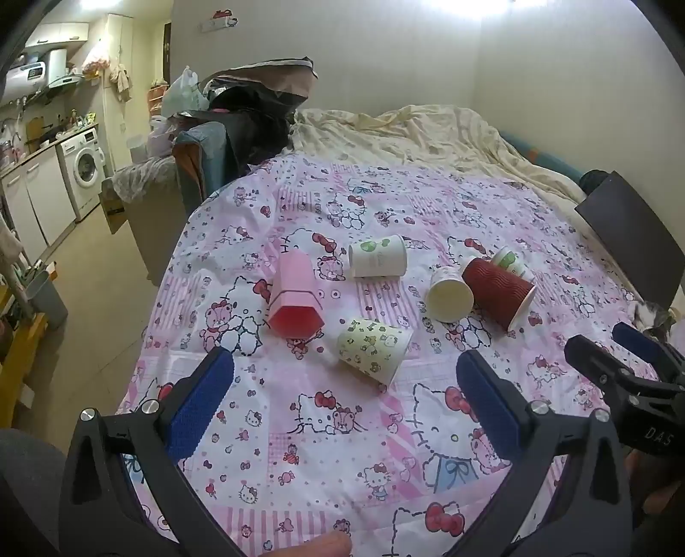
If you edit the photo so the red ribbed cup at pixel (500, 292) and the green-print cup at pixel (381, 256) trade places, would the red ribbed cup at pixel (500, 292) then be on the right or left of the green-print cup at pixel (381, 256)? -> Left.
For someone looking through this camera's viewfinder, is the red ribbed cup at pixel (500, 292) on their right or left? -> Right.
